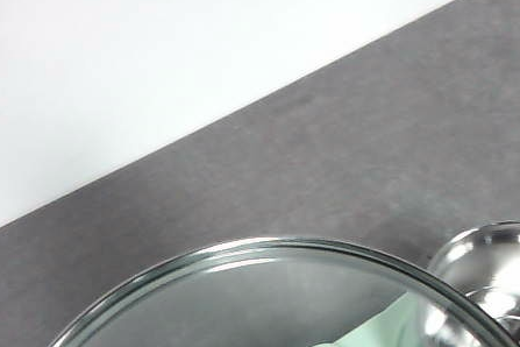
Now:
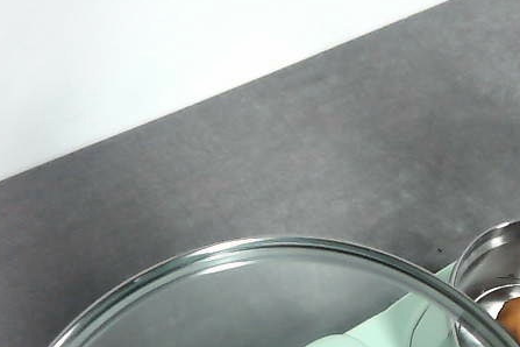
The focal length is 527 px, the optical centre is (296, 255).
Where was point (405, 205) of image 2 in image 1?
[393, 215]
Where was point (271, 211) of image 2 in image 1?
[265, 231]
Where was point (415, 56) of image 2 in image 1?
[398, 70]
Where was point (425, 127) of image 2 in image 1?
[410, 138]
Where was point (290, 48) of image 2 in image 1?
[276, 74]
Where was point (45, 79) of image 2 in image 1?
[46, 125]
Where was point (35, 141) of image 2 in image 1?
[41, 182]
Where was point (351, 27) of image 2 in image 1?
[334, 48]
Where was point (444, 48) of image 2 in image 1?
[427, 60]
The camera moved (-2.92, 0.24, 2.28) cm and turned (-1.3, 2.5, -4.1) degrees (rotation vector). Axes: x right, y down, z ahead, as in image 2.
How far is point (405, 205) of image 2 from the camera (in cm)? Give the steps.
In image 1: (393, 215)
Lens distortion: small
With the camera's turn undone = (393, 215) rotated by (1.3, -2.5, 4.1) degrees = (373, 209)
Disparity in x = 373 − 405 = -32 px
Pixels from centre = 373 − 296 = 77 px
Depth = (focal length × move right − pixels from centre × move ahead) / disparity = (527 × (-2.92) − 77 × 2.28) / (-32) = (-1538.84 − 175.56) / (-32) = -1714.4 / (-32) = 53.6 cm
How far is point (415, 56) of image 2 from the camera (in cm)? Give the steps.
In image 1: (398, 70)
Lens distortion: small
With the camera's turn undone = (398, 70) rotated by (1.3, -2.5, 4.1) degrees = (388, 65)
Disparity in x = 388 − 415 = -27 px
Pixels from centre = 388 − 296 = 92 px
Depth = (focal length × move right − pixels from centre × move ahead) / disparity = (527 × (-2.92) − 92 × 2.28) / (-27) = (-1538.84 − 209.76) / (-27) = -1748.6 / (-27) = 64.8 cm
